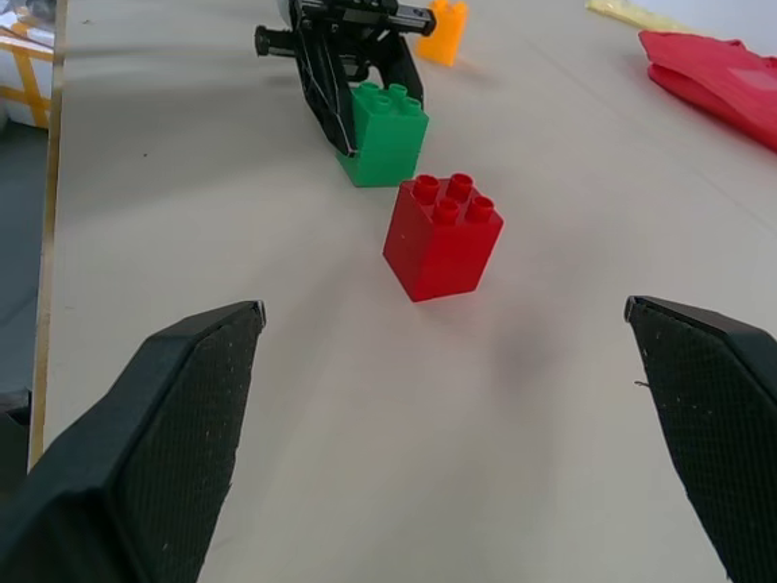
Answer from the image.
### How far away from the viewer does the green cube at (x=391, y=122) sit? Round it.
25 cm

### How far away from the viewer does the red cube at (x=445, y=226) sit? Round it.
19 cm

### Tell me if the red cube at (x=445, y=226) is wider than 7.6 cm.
no

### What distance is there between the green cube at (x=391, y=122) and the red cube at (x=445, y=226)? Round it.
8 cm

